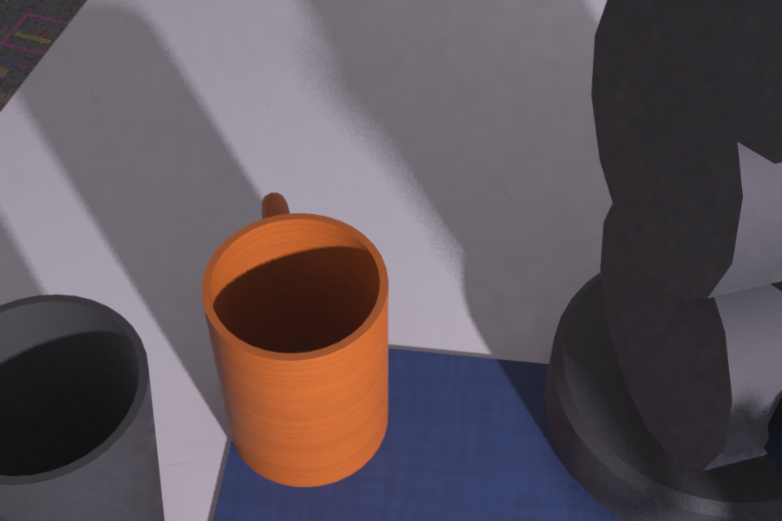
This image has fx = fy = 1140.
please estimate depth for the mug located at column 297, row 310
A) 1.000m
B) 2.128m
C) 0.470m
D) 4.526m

C) 0.470m

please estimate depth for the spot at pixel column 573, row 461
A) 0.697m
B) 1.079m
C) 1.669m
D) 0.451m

D) 0.451m

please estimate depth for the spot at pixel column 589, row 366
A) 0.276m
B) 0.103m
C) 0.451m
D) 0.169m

C) 0.451m

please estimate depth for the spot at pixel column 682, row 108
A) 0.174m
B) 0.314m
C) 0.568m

B) 0.314m

